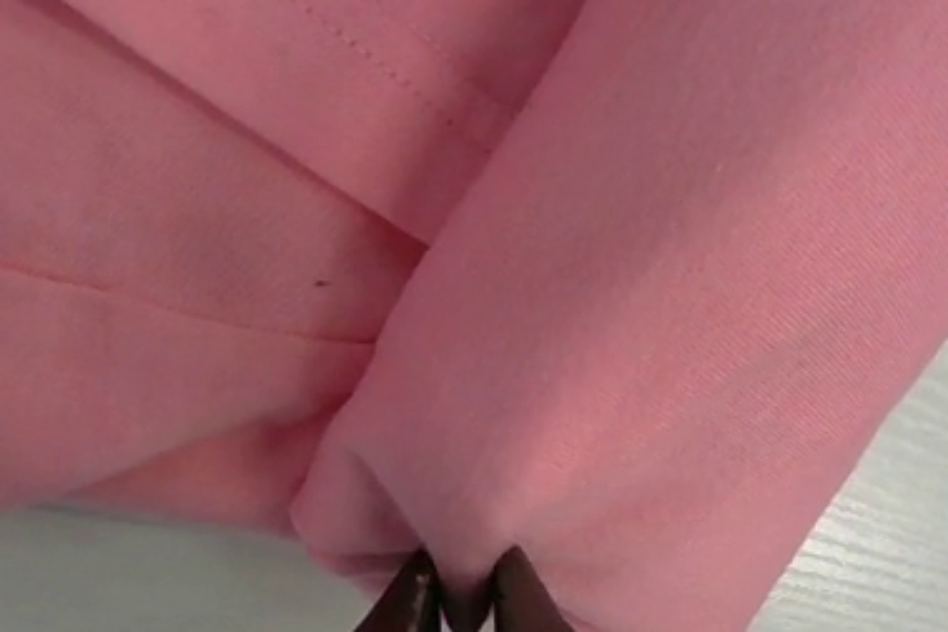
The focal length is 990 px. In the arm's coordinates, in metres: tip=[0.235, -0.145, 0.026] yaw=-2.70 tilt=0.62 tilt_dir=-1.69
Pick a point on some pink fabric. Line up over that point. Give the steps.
Pink fabric: at (369, 196)
Spot straight below the gripper: (459, 568)
Gap right in the image ≈ -0.008 m
Gap up in the image ≈ 0.054 m
Image right, in the arm's axes = (cos(yaw), sin(yaw)) = (cos(-2.70), sin(-2.70)) = (-0.904, -0.427)
Image up, in the arm's axes = (-sin(yaw), cos(yaw)) = (0.427, -0.904)
Move = gap right × image right + gap up × image up = -0.008 × (-0.904, -0.427) + 0.054 × (0.427, -0.904) = (0.030, -0.045) m
Target = tip + move = (0.235, -0.145) + (0.030, -0.045) = (0.265, -0.190) m
Distance to move = √(0.030² + (-0.045)²) = 0.054 m
Lined up before moving (within 0.02 m)? 0.054 ≥ 0.02, so no
